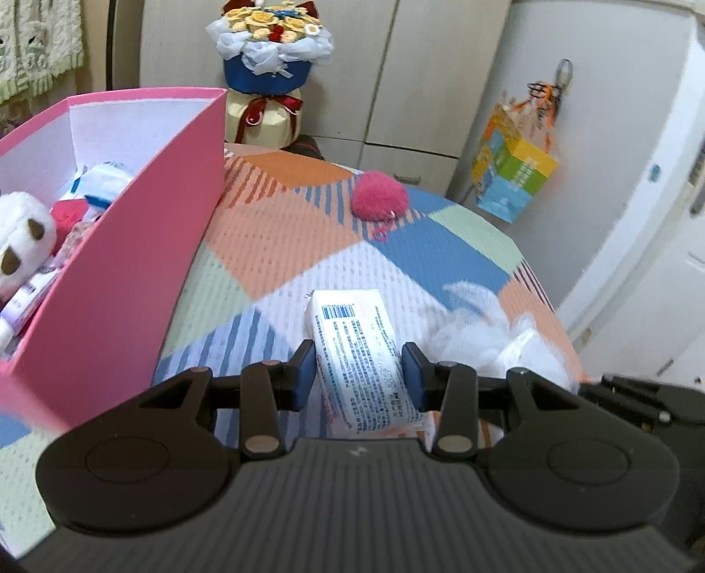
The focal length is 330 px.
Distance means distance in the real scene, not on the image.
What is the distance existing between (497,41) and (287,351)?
1.074m

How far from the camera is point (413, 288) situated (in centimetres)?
27.9

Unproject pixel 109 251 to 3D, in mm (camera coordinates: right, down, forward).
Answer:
(-103, -9, 110)

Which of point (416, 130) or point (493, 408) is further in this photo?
point (416, 130)

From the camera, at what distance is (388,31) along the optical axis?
73.3cm

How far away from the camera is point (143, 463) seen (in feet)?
0.156

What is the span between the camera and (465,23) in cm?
72.7

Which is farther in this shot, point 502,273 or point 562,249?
point 562,249

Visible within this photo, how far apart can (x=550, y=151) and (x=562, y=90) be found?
181mm

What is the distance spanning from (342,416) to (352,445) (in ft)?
0.214

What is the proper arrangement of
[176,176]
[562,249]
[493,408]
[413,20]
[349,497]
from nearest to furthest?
1. [349,497]
2. [493,408]
3. [176,176]
4. [562,249]
5. [413,20]

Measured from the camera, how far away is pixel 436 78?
851 mm

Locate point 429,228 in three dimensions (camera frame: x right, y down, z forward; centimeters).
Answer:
(8.4, -4.9, 36.5)

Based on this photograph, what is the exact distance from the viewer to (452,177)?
112.0cm

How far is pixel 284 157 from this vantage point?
1.445 ft

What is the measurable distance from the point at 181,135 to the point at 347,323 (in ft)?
0.497

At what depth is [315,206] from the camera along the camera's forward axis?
0.345m

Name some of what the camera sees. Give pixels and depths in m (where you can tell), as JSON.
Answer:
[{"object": "white tissue pack", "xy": [359, 348], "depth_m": 0.143}, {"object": "white plush toy", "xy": [20, 238]}, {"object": "pink box", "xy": [132, 247], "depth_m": 0.132}]
